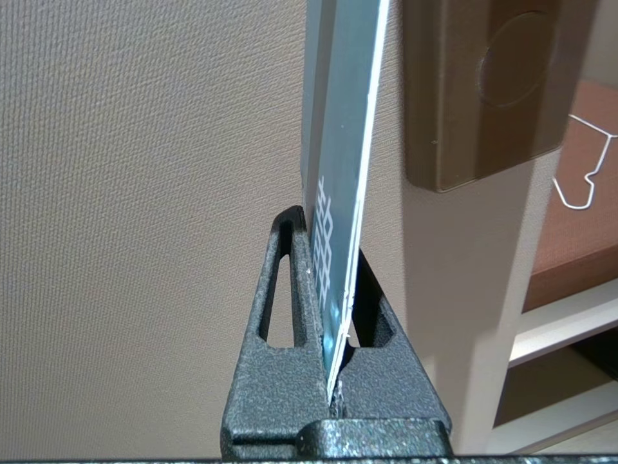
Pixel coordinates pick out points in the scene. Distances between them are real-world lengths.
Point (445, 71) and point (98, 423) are 273 mm apart.
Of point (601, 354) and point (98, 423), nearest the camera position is point (98, 423).
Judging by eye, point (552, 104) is 192 mm from the camera.
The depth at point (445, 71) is 163 mm.
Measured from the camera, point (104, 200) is 171 mm away.
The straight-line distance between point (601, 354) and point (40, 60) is 1133 mm.
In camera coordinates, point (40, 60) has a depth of 135 mm.
